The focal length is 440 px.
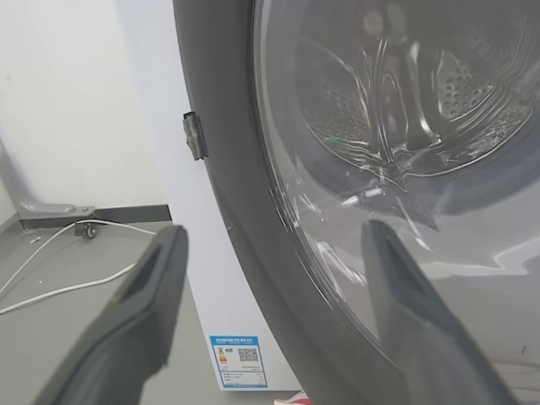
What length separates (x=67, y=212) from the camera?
1252 millimetres

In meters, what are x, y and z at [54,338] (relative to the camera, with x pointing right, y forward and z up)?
(-0.436, 0.902, -0.275)

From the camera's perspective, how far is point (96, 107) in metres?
1.118

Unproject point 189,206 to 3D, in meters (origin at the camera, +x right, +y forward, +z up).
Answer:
(-0.094, 0.516, -0.005)

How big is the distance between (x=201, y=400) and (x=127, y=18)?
575mm

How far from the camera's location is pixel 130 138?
115.2cm

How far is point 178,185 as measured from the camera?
0.504 meters

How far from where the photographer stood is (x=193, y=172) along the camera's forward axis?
490 millimetres

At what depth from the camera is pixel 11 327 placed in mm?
955

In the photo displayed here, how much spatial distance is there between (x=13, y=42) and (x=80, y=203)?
17.50 inches

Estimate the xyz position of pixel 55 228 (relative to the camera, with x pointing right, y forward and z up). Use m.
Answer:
(-0.621, 1.296, -0.076)

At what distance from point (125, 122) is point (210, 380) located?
0.687 metres

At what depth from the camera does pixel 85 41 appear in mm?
1034

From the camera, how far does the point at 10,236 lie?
4.090 feet

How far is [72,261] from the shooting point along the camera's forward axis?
114.7 centimetres
